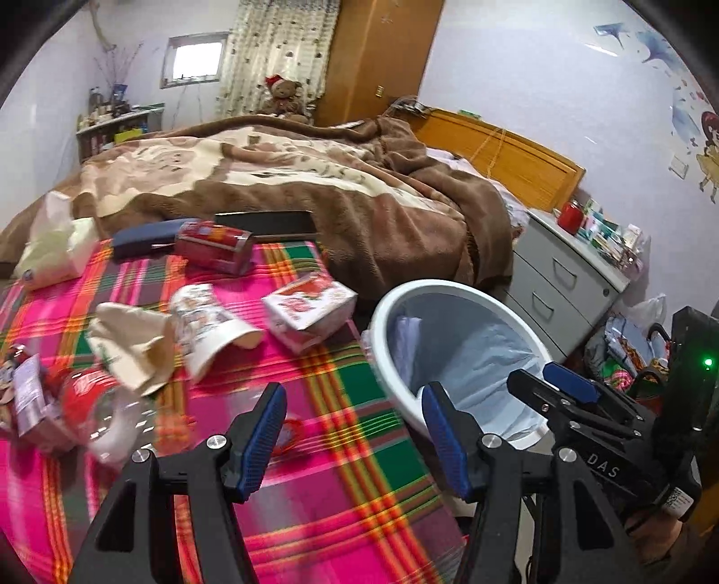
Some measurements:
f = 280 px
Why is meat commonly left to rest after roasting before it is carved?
Resting helps the meat retain its juices when it is carved.
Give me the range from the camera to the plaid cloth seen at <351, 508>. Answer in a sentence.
I'd say 15.5 cm.
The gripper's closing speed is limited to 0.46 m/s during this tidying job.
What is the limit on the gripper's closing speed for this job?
The gripper's closing speed is limited to 0.46 m/s.
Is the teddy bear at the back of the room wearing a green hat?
No, the teddy bear's hat is red.
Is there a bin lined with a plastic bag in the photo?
Yes, a round bin with a plastic liner is visible.
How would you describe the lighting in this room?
Fairly bright and even.
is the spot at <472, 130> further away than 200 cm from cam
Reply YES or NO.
NO
